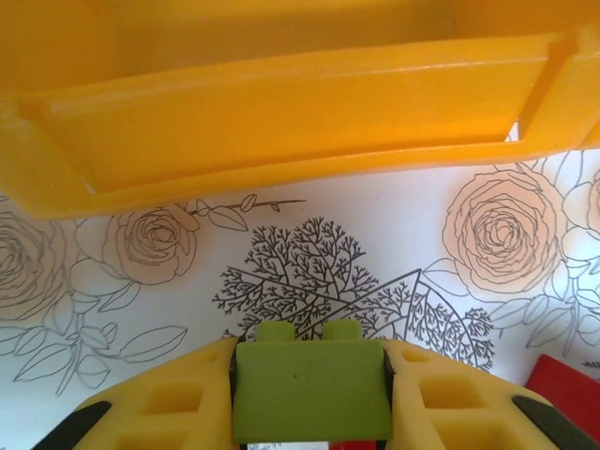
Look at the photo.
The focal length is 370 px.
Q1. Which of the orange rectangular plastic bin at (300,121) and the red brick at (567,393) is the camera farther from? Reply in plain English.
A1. The red brick.

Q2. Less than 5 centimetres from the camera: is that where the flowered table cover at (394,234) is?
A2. No.

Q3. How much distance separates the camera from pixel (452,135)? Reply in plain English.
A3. The depth is 7.7 centimetres.

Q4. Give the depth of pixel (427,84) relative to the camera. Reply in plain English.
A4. I'd estimate 6.8 centimetres.

